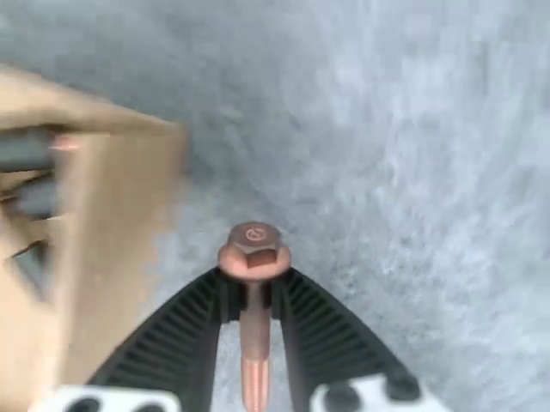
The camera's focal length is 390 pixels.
Q1. What's the range from the camera to the copper bolt at (254, 254)? Answer in cm.
A1. 11.2 cm

Q2. In terms of distance to the camera, which is greater: point (502, 311) or point (198, 349)?
A2. point (502, 311)

Q3. Okay, how far behind point (419, 18) does point (218, 392) sit? Answer in cm.
A3. 4.5 cm

Q4. Find the distance between point (489, 108) and the camera. Answer in cm.
A4. 14.3 cm

Q5. How far does point (396, 311) lie from the point of view of this shot? Answer in cm.
A5. 16.5 cm

Q6. Camera-to-point (406, 112) range? Answer in cm.
A6. 14.8 cm

